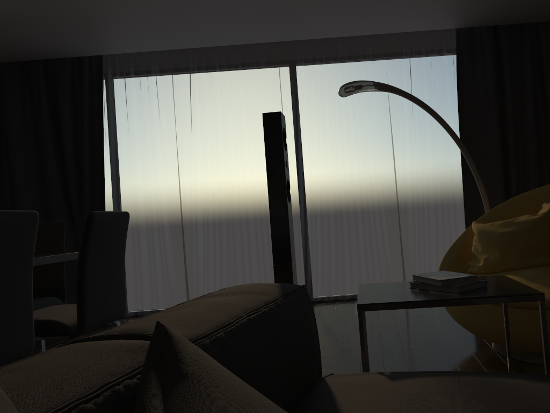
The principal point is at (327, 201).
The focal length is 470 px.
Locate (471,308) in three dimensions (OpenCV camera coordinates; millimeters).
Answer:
(816, 605, 2672)

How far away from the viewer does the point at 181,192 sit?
4.77 metres

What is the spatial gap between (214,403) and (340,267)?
425 centimetres

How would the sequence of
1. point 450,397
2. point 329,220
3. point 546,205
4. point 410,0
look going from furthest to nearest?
point 329,220 > point 410,0 > point 546,205 > point 450,397

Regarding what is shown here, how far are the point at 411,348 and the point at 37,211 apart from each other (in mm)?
3840

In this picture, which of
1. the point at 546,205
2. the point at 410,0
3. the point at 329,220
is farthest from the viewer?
the point at 329,220

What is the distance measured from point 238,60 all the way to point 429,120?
2036 mm

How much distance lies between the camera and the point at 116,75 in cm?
480

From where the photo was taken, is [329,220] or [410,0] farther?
[329,220]

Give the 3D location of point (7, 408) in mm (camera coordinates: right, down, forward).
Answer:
(-285, 184, 420)

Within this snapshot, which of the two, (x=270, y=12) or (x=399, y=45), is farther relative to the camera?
(x=399, y=45)

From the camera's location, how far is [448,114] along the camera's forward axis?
4.87m

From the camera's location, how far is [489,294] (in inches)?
60.8

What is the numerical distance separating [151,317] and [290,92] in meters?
4.07

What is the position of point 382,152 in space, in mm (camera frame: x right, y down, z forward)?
(567, -501, 4800)

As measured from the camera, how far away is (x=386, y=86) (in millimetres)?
3334

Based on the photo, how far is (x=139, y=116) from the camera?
4845 millimetres

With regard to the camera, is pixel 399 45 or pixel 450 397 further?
pixel 399 45

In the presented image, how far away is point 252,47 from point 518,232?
3.26m

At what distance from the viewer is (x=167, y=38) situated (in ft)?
13.4

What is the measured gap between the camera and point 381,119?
15.9ft

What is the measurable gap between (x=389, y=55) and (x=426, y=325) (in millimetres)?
2770

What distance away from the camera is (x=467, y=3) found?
385 centimetres
